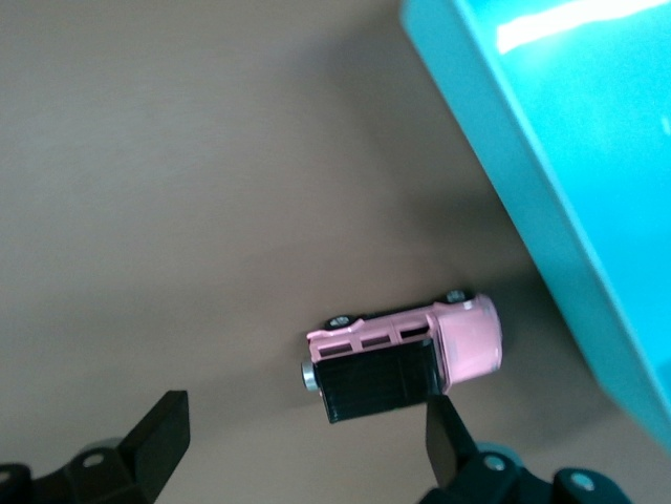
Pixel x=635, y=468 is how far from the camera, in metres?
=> 0.305
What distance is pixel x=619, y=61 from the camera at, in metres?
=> 0.245
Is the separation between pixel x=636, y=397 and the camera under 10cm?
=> no
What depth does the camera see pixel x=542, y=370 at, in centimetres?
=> 28.9
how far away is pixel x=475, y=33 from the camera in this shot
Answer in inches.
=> 6.1
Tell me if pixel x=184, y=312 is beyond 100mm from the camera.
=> yes
